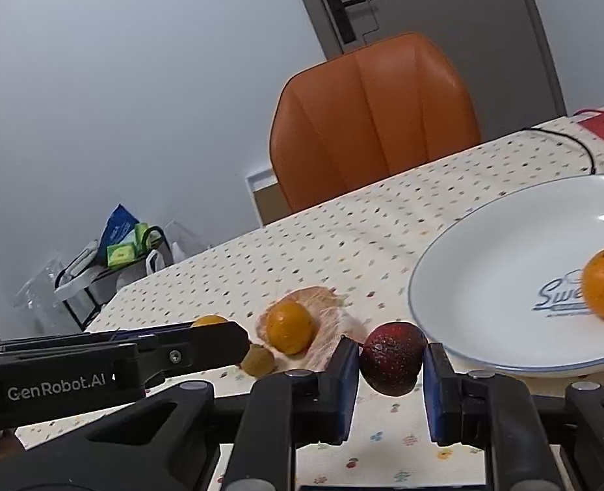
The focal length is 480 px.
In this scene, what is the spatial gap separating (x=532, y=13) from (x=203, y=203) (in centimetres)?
162.7

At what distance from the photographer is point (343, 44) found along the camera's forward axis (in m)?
1.80

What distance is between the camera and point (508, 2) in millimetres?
1637

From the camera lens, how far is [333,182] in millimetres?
1119

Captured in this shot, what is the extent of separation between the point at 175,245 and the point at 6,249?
4.321 ft

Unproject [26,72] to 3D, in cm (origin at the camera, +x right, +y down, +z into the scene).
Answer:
(-137.1, -80.1, 197.1)

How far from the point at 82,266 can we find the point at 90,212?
277mm

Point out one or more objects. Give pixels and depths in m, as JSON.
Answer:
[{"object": "dark red fruit", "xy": [392, 358], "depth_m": 0.132}]

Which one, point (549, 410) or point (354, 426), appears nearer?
point (549, 410)

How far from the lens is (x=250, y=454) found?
0.07 meters

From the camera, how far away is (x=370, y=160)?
1.11 m

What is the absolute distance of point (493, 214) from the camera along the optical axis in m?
0.35

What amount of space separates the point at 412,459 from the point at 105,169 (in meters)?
2.20

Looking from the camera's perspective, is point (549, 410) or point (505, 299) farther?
point (505, 299)

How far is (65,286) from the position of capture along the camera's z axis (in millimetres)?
2135

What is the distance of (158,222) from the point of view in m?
2.22

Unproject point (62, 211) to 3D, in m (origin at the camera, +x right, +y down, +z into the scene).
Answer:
(-1.230, -0.161, 2.255)

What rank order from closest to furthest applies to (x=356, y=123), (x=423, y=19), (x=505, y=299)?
(x=505, y=299) < (x=356, y=123) < (x=423, y=19)
